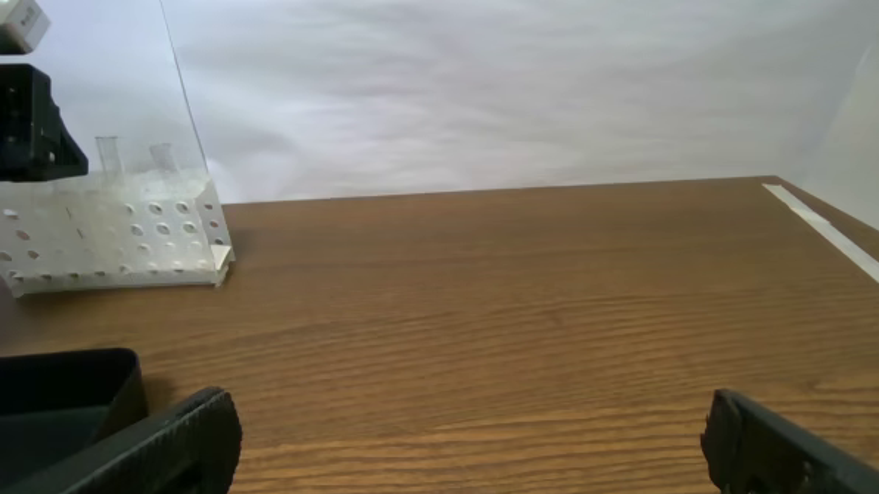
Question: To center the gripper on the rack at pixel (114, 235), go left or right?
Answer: left

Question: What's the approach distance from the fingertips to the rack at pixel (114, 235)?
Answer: 0.271 m

